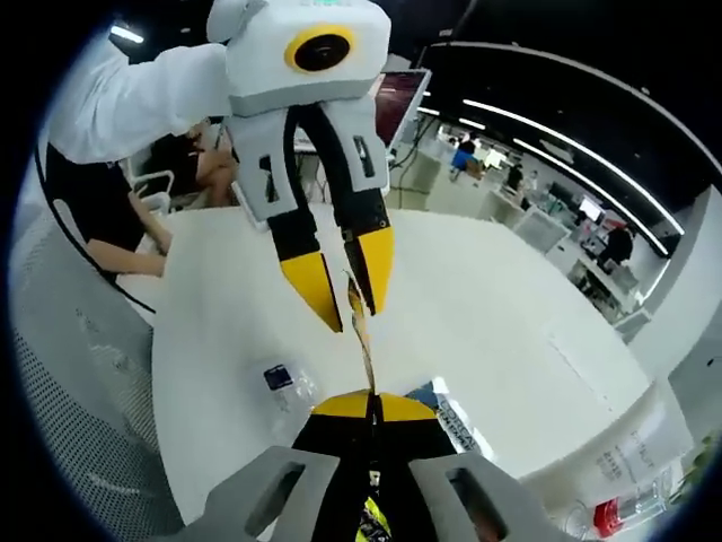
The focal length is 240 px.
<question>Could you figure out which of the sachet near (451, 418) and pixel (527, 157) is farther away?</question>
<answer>Pixel (527, 157).</answer>
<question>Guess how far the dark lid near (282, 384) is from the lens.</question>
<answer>18.3 cm.</answer>
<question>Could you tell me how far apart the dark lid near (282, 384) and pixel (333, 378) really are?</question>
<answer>4.8 cm.</answer>
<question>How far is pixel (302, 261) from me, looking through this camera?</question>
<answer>11.0 cm.</answer>
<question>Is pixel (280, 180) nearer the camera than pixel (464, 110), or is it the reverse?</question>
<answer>Pixel (280, 180).</answer>
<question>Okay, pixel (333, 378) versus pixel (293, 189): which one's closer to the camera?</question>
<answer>Pixel (293, 189).</answer>
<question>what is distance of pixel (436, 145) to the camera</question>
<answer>302.2 cm.</answer>
